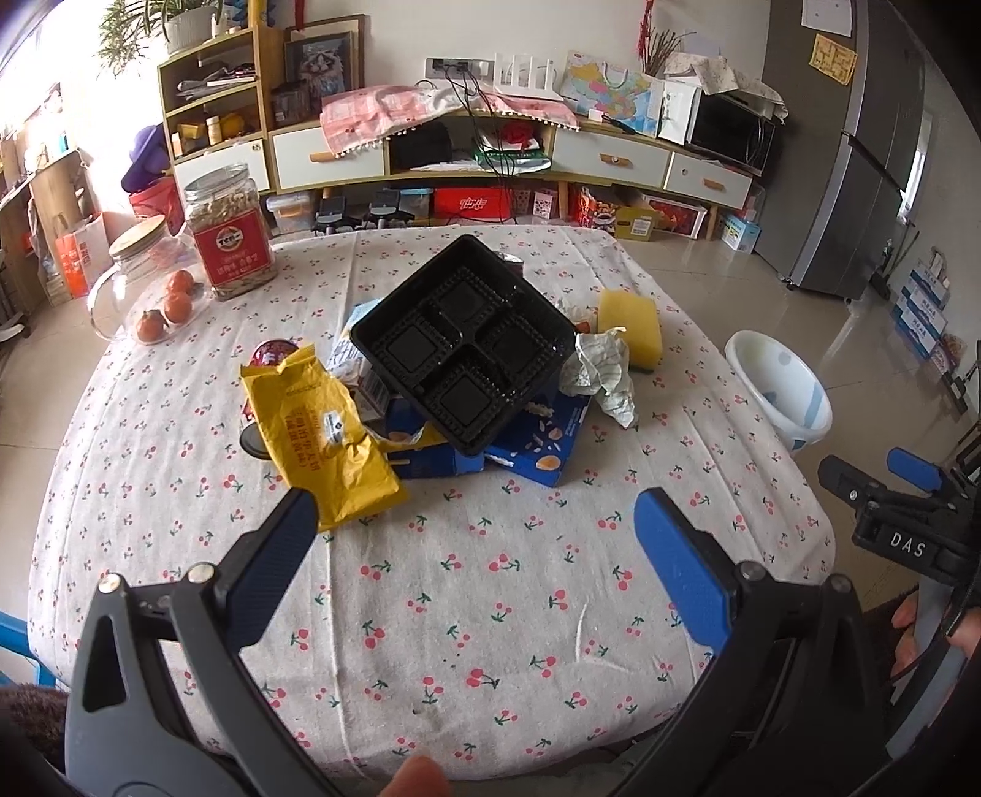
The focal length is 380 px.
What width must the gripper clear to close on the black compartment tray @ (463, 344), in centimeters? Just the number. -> 12
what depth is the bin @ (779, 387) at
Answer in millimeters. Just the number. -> 438
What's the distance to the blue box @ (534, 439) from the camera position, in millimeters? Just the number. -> 254
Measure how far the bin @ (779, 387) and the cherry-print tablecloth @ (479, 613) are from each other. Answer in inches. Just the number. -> 21
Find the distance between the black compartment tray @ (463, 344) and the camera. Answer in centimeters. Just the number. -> 25
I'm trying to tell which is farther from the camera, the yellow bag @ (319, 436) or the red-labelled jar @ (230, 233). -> red-labelled jar
